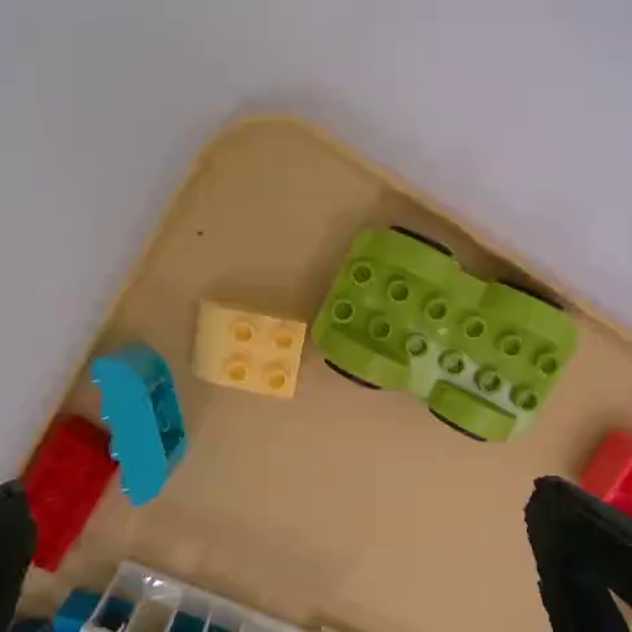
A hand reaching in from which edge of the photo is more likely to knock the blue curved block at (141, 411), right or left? left
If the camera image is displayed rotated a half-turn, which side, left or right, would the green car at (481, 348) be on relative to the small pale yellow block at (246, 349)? left
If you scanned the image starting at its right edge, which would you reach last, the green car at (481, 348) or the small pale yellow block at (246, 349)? the small pale yellow block
